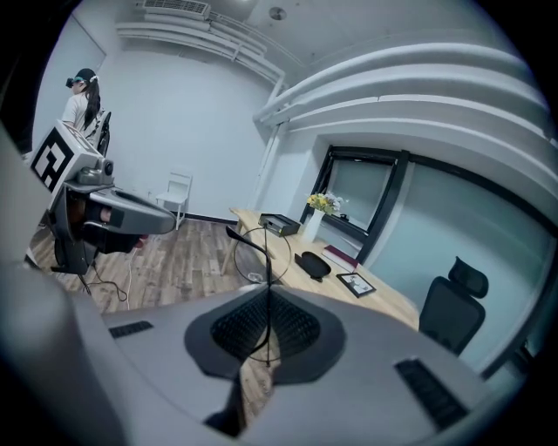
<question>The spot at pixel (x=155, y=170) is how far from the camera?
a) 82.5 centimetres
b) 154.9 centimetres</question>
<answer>b) 154.9 centimetres</answer>
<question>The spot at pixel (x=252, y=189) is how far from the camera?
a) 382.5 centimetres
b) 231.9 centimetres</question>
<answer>b) 231.9 centimetres</answer>
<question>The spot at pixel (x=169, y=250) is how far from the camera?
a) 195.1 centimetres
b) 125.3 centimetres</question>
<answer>b) 125.3 centimetres</answer>
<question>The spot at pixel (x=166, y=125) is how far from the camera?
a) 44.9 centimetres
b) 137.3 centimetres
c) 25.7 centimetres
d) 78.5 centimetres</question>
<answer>b) 137.3 centimetres</answer>
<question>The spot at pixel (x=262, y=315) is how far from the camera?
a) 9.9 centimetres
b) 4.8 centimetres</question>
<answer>a) 9.9 centimetres</answer>
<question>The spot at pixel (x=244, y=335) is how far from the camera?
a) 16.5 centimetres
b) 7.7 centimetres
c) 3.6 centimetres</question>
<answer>b) 7.7 centimetres</answer>
